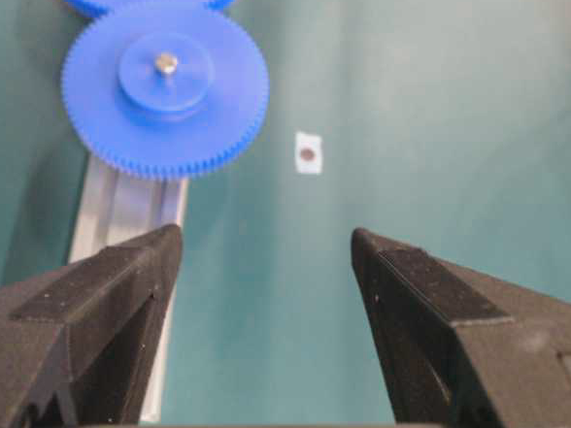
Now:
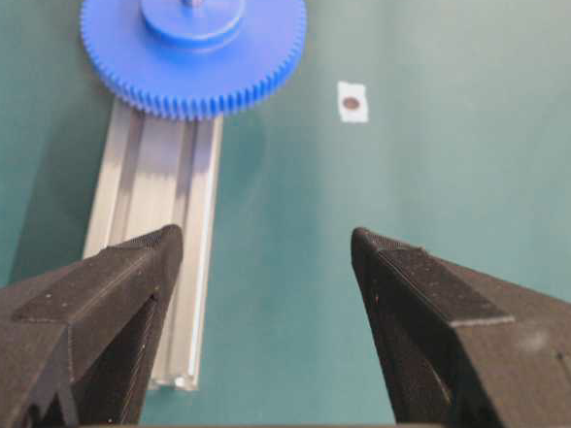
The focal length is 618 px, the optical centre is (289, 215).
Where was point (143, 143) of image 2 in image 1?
[117, 195]
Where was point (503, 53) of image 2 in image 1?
[447, 108]
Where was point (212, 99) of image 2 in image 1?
[180, 165]
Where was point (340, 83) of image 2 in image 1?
[298, 134]
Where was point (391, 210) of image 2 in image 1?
[337, 258]
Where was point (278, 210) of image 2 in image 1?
[237, 255]
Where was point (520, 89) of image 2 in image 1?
[460, 145]
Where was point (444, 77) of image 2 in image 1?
[392, 130]
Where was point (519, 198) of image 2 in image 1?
[449, 249]
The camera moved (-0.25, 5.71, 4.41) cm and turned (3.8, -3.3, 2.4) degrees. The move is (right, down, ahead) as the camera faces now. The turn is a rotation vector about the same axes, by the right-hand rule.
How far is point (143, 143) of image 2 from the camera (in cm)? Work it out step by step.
Match in image 1: (117, 195)
Lens distortion: small
With the camera's turn undone = (117, 195) rotated by (-3.8, 3.3, -2.4) degrees = (155, 242)
Parallax in y = 242 - 143 = 99 px
Pixels from centre = 242 - 215 = 27 px
Depth = (focal length · move down - pixels from centre · move ahead) / parallax = (618 · 5.71 - 27 · 4.41) / 99 = (3528.78 - 119.07) / 99 = 3409.71 / 99 = 34.4 cm
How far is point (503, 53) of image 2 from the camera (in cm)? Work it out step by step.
Match in image 1: (447, 108)
Lens distortion: small
With the camera's turn undone = (447, 108) rotated by (-3.8, 3.3, -2.4) degrees = (480, 141)
Parallax in y = 141 - 53 = 88 px
Pixels from centre = 141 - 215 = -74 px
Depth = (focal length · move down - pixels from centre · move ahead) / parallax = (618 · 5.71 - (-74) · 4.41) / 88 = (3528.78 - (-326.34)) / 88 = 3855.12 / 88 = 43.8 cm
